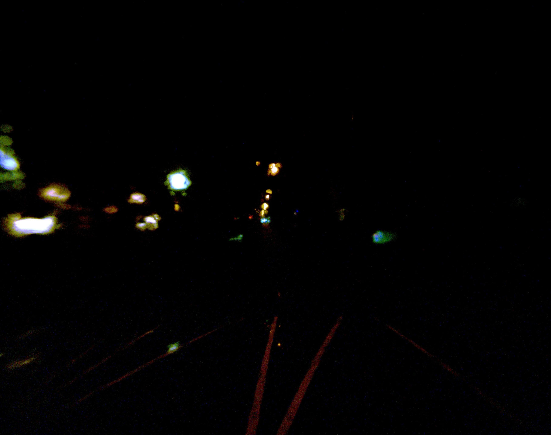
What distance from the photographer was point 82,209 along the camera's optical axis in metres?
8.17

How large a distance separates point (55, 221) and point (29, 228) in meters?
0.66

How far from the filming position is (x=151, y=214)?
376 inches

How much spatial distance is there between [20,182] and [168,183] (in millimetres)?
4797

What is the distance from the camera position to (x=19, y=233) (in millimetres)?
6632

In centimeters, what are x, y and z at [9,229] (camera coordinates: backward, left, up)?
(-660, 910, -35)

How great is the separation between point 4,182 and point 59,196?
1.29m

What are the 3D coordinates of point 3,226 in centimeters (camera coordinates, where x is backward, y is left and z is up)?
(-656, 927, -22)

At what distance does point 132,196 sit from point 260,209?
4914 centimetres

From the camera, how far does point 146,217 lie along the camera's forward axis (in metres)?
9.38

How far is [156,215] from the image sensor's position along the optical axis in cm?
971

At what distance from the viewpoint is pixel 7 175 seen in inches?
258

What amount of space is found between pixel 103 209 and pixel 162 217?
7.62 ft

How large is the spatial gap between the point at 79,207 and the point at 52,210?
885mm

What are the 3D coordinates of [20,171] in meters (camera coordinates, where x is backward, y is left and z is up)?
(-6.72, 8.89, 1.68)

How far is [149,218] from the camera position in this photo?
9.50 metres

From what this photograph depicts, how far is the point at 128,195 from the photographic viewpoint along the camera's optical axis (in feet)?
29.3

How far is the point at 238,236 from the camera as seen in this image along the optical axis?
43.4 ft
